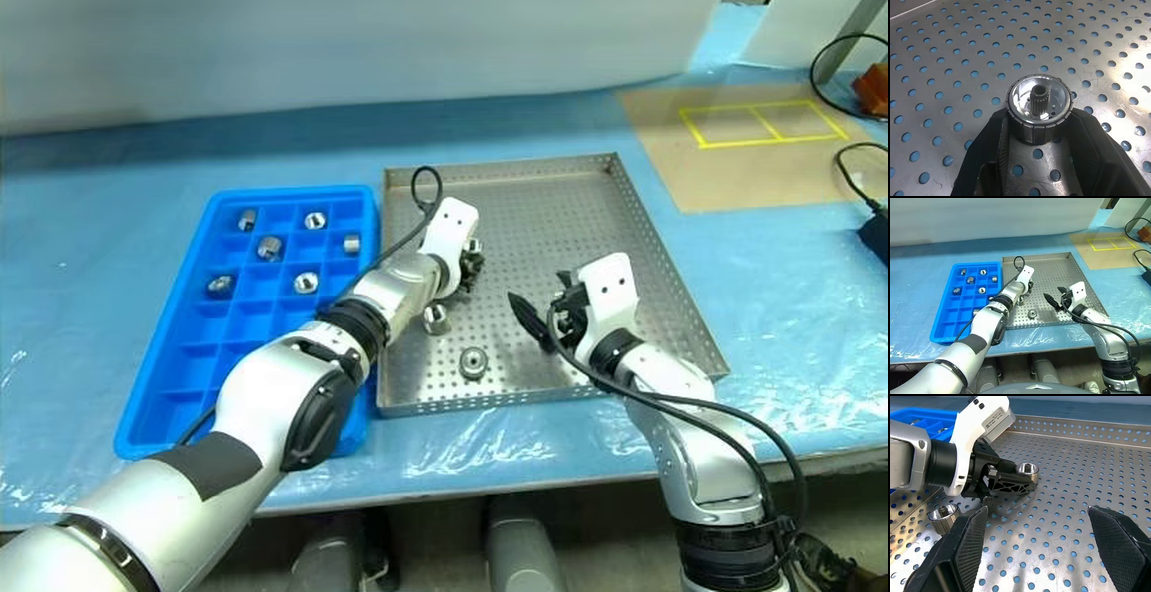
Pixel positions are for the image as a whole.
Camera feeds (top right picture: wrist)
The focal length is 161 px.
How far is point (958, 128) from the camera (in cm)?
10.4
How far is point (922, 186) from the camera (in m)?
0.089
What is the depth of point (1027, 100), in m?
0.106
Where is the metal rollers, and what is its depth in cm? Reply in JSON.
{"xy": [1038, 107], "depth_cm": 9.1}
